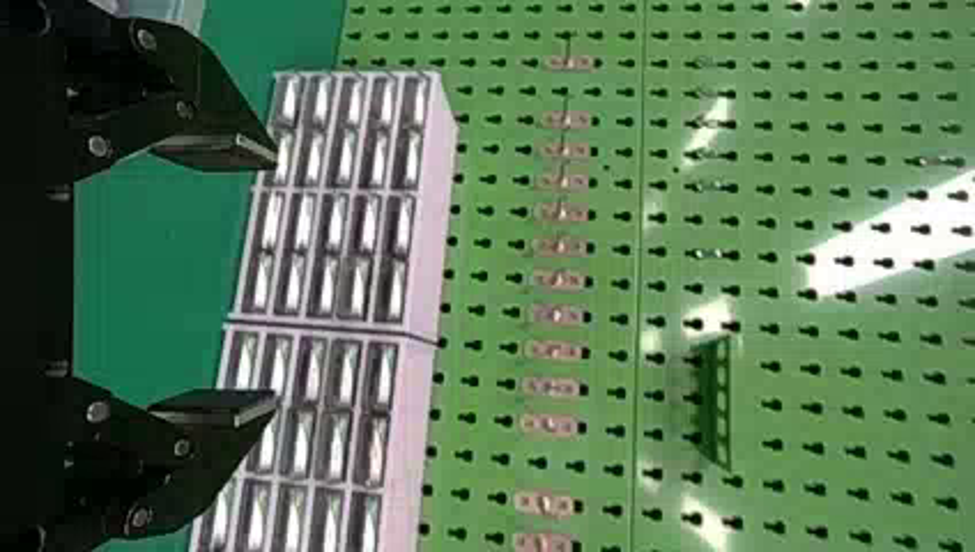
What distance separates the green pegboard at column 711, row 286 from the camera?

68.2 centimetres.

